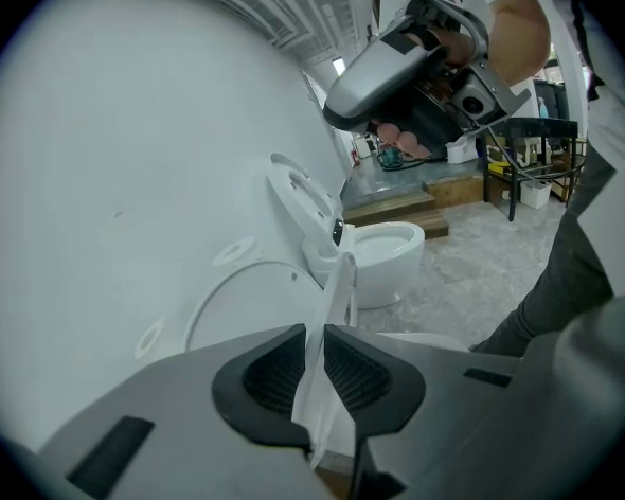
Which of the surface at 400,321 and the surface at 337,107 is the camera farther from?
The surface at 400,321
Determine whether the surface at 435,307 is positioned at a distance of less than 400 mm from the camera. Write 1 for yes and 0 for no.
0
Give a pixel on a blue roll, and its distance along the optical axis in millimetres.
Not in this picture
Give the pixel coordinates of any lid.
246,306
